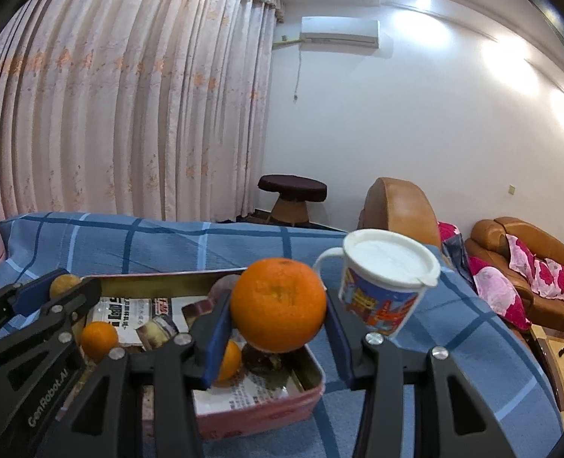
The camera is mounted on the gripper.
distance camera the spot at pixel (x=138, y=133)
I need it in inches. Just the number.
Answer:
42.5
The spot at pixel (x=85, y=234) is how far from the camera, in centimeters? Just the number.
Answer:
24.1
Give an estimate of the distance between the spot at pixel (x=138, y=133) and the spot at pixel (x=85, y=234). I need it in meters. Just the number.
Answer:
1.161
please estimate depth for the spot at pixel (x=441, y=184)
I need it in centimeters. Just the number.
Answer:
189.6
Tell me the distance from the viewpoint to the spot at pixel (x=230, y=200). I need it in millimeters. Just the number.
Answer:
2183
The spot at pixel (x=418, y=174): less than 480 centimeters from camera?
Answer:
Yes
